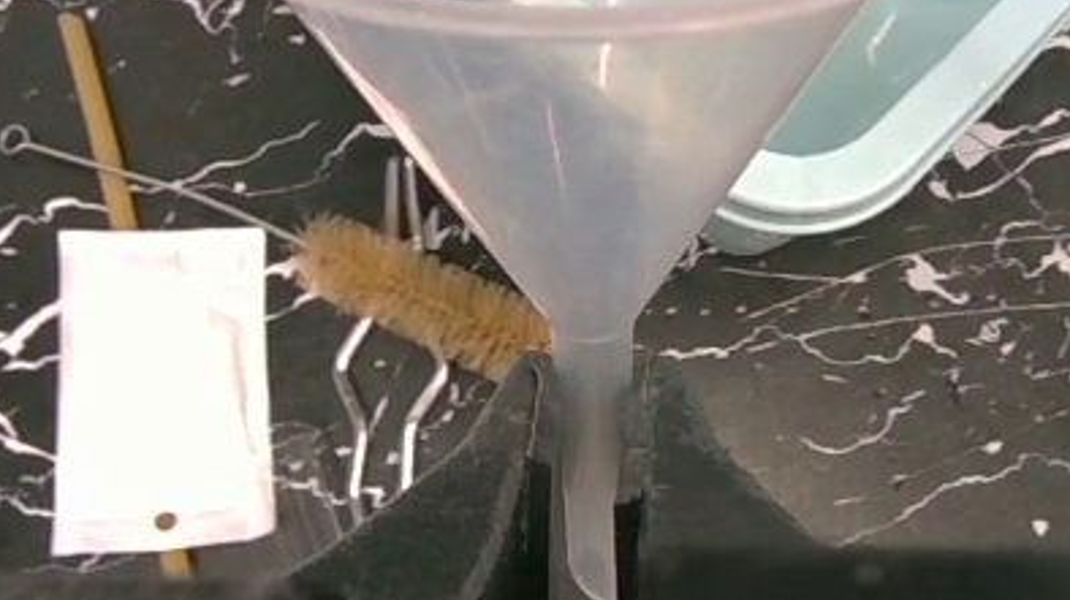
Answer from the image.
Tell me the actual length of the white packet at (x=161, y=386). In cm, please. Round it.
around 10 cm
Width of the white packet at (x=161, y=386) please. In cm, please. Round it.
roughly 6 cm
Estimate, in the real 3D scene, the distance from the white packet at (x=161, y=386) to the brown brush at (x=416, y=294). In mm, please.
Roughly 81 mm.
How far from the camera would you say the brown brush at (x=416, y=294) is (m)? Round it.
Depth: 0.35 m.
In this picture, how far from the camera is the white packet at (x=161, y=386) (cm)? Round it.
Depth: 35 cm.
